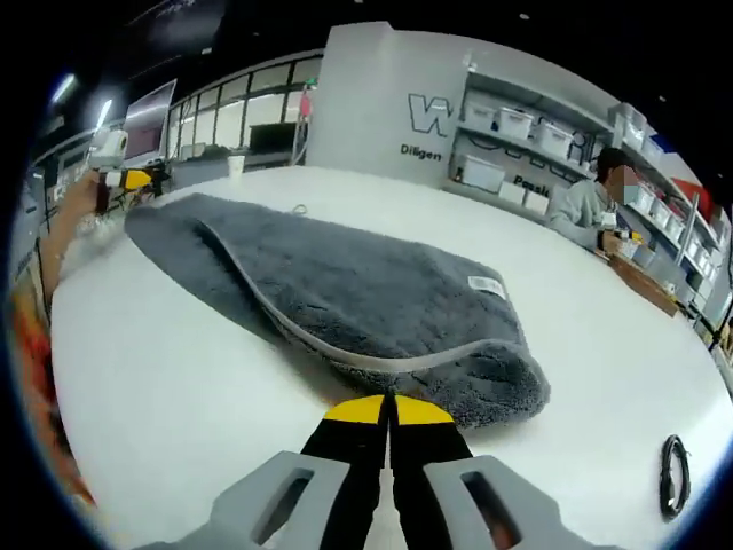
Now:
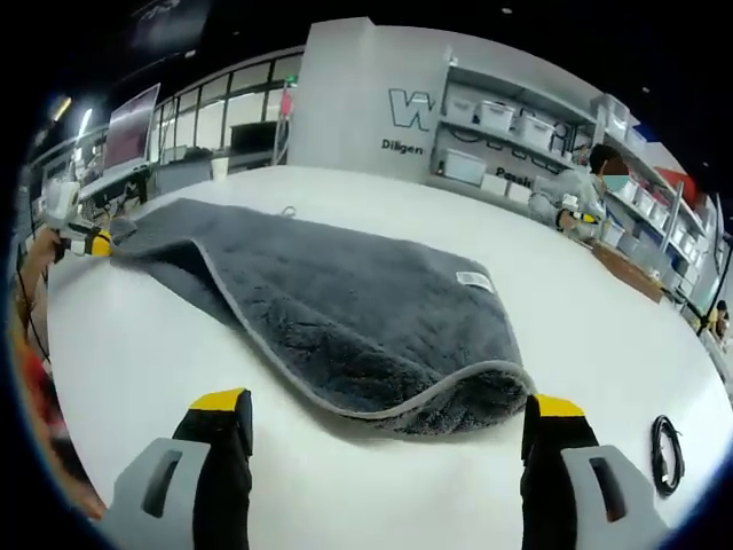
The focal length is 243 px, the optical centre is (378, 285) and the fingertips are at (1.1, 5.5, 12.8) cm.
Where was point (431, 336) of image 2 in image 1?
[435, 342]
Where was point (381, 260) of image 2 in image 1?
[391, 261]
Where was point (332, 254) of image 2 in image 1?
[342, 253]
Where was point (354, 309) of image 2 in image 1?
[358, 310]
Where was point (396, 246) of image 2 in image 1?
[408, 248]
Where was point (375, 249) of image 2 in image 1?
[385, 250]
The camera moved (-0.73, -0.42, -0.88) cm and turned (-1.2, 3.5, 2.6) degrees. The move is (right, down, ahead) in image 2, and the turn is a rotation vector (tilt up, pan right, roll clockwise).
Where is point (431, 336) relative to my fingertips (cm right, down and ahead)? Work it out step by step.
In image 1: (435, 342)
Lens distortion: small
With the camera's turn undone = (435, 342) rotated by (1.2, -3.5, -2.6) degrees = (422, 334)
Parallax in x = 422 - 431 = -9 px, too small to triangulate
Depth by eye ≈ 19.8 cm
Right of the camera ≈ 4.5 cm
Down from the camera ≈ 4.3 cm
From the fingertips = (right, down, depth) - fingertips = (4.5, 4.3, 19.8) - (1.1, 5.5, 12.8) = (3.4, -1.2, 7.0) cm
If I closed now, would that point be between the fingertips? no
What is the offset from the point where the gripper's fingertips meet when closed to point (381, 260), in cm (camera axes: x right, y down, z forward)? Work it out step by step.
In image 1: (391, 261)
Lens distortion: small
With the camera's turn undone = (391, 261) rotated by (1.2, -3.5, -2.6) degrees = (375, 256)
Parallax in x = 375 - 381 = -6 px, too small to triangulate
Depth by eye ≈ 30.2 cm
Right of the camera = (x - centre x) · depth / focal length = (381 - 378) · 30.2 / 243 = 0.4 cm
Down from the camera = (y - centre y) · depth / focal length = (260 - 285) · 30.2 / 243 = -3.1 cm
From the fingertips = (right, down, depth) - fingertips = (0.4, -3.1, 30.2) - (1.1, 5.5, 12.8) = (-0.7, -8.6, 17.4) cm
If I closed now, would that point be between the fingertips? no
